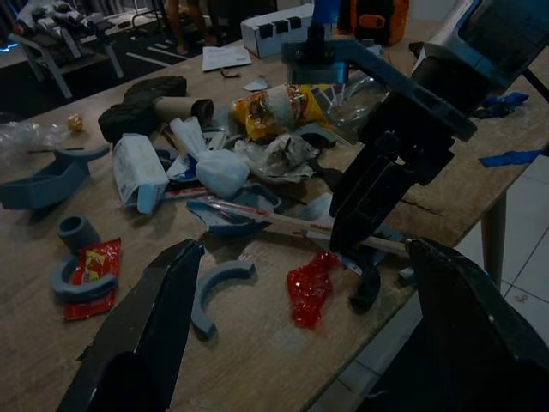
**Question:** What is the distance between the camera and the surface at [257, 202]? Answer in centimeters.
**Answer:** 34.8 centimeters.

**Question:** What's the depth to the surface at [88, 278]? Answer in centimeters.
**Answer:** 29.4 centimeters.

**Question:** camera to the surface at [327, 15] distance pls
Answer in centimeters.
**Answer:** 21.1 centimeters.

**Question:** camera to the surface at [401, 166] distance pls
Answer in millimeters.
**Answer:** 211 millimeters.

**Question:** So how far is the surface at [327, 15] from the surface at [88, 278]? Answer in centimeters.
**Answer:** 27.6 centimeters.

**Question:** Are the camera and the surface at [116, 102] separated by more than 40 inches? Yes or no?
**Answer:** No.

